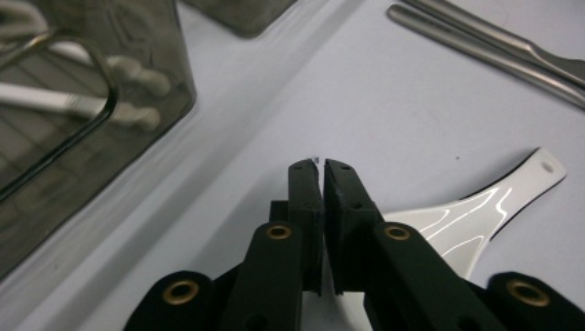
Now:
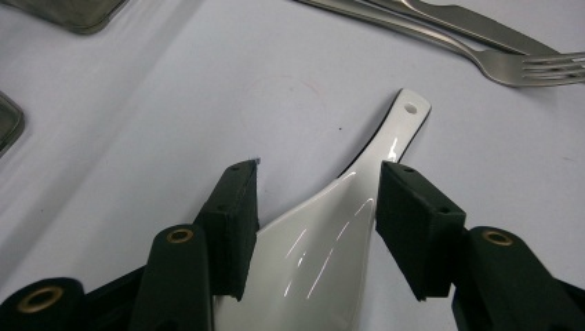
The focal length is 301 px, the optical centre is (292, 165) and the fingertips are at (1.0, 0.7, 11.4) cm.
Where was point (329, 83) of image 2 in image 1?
[450, 114]
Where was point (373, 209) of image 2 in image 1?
[481, 246]
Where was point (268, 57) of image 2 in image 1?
[395, 81]
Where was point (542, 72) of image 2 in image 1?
out of view
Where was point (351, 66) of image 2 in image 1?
[471, 103]
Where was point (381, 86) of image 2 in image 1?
[500, 125]
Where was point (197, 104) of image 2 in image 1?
[332, 111]
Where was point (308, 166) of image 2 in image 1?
[426, 184]
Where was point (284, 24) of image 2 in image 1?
[412, 54]
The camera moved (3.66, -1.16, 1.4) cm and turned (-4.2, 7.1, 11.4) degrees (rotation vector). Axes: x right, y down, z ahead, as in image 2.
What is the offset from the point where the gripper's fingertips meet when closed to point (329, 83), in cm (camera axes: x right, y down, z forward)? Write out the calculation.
In image 1: (450, 114)
Lens distortion: small
Corrected for the turn = (450, 114) rotated by (4.2, -7.1, -11.4) degrees = (393, 69)
Disparity in x = 393 - 329 = 64 px
Pixels from centre = 393 - 292 = 101 px
Depth = (focal length * move right - pixels from centre * move ahead) / disparity = (301 * 3.66 - 101 * 1.4) / 64 = (1101.66 - 141.4) / 64 = 960.26 / 64 = 15.0 cm
Right of the camera = (x - centre x) * depth / focal length = (329 - 292) * 15.0 / 301 = 1.8 cm
Down from the camera = (y - centre y) * depth / focal length = (83 - 165) * 15.0 / 301 = -4.1 cm
From the fingertips = (right, down, depth) - fingertips = (1.8, -4.1, 15.0) - (1.0, 0.7, 11.4) = (0.8, -4.8, 3.6) cm
If I closed now, would that point be between the fingertips? no
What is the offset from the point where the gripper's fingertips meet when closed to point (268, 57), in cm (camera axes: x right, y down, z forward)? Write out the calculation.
In image 1: (395, 81)
Lens distortion: small
Corrected for the turn = (395, 81) rotated by (4.2, -7.1, -11.4) degrees = (337, 45)
Disparity in x = 337 - 268 = 69 px
Pixels from centre = 337 - 292 = 45 px
Depth = (focal length * move right - pixels from centre * move ahead) / disparity = (301 * 3.66 - 45 * 1.4) / 69 = (1101.66 - 63) / 69 = 1038.66 / 69 = 15.1 cm
Right of the camera = (x - centre x) * depth / focal length = (268 - 292) * 15.1 / 301 = -1.2 cm
Down from the camera = (y - centre y) * depth / focal length = (57 - 165) * 15.1 / 301 = -5.4 cm
From the fingertips = (right, down, depth) - fingertips = (-1.2, -5.4, 15.1) - (1.0, 0.7, 11.4) = (-2.2, -6.1, 3.7) cm
If I closed now, would that point be between the fingertips? no
